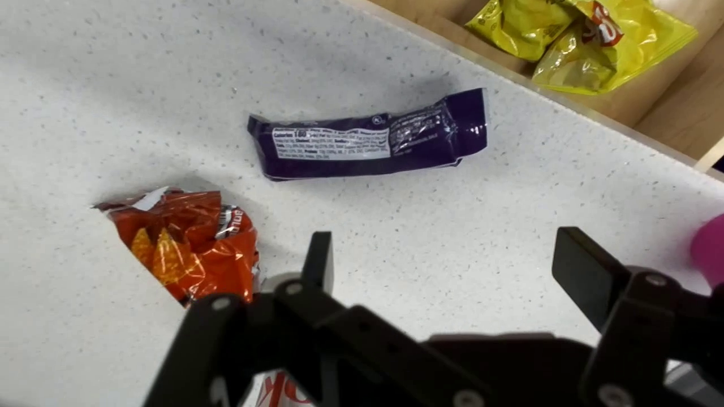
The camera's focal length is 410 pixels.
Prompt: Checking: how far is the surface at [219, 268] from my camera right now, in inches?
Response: 10.3 in.

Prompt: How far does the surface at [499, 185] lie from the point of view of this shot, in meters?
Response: 0.279 m.

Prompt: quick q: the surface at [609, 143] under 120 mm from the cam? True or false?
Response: False.

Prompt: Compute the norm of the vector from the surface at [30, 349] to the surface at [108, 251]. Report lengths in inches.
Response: 7.2 in.

